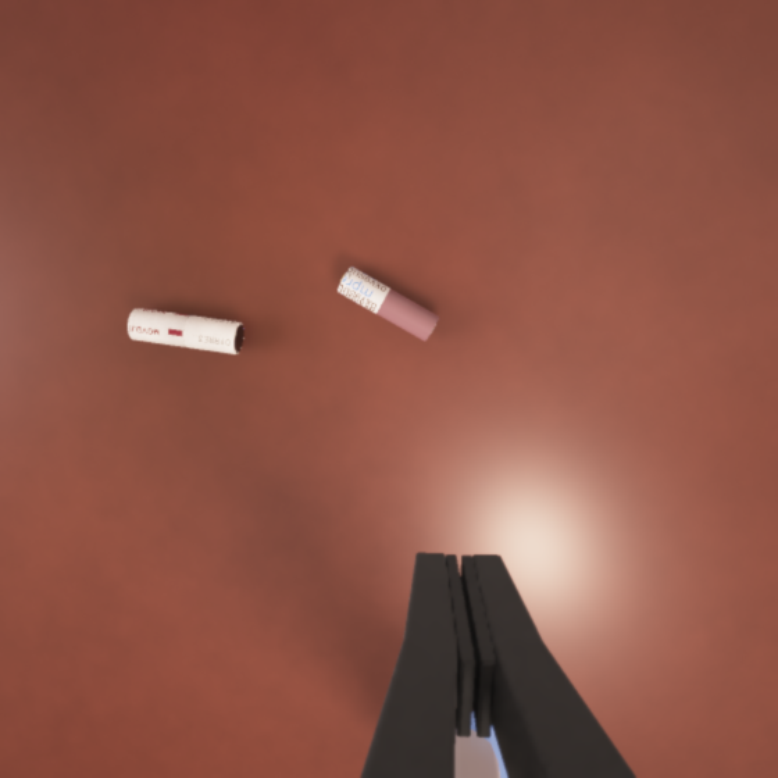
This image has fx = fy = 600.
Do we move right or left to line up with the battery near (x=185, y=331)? Left
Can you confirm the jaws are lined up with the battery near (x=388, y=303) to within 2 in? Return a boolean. True
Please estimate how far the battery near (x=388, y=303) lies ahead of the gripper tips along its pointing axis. 11.4 in
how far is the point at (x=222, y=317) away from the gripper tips 13.3 in
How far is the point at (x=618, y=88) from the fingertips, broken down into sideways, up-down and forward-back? Right by 4.7 in, up by 5.8 in, forward by 12.0 in
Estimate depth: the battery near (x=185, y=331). 15.1 in
